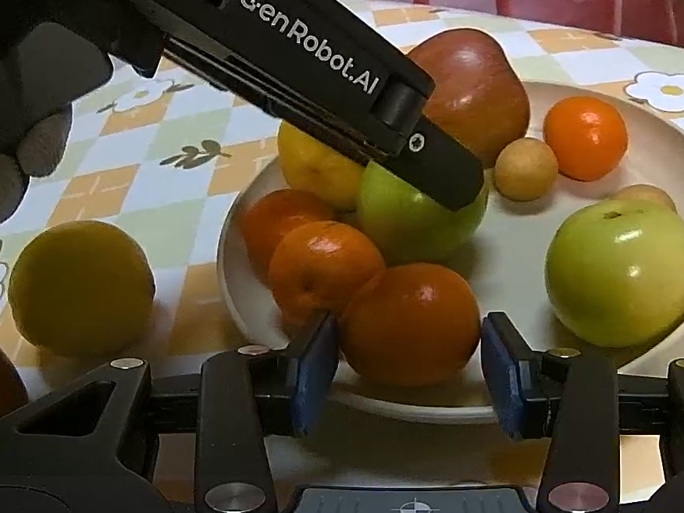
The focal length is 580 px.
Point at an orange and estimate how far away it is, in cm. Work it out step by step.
Location: (411, 326)
Opposite edges: (409, 264), (409, 386)
Size in pixels = 386 - 264 = 122 px
Real size: about 3.1 cm
Depth = focal length * real size / size in pixels = 580 * 3.1 / 122 = 14.7 cm
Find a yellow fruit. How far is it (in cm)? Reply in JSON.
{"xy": [81, 284], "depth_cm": 18.4}
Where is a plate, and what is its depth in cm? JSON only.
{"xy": [502, 263], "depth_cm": 21.7}
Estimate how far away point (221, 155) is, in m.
0.330
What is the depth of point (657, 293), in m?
0.152
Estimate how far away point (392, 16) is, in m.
0.496
